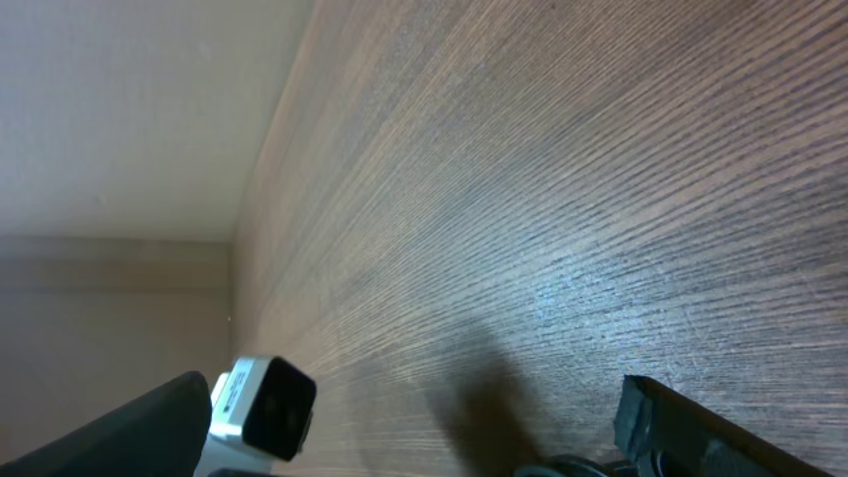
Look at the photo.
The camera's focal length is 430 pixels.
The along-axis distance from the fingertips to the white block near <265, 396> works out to 85 mm.
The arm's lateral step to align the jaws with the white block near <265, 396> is 76 mm to the left.
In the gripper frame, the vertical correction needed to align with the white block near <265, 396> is 86 mm down.
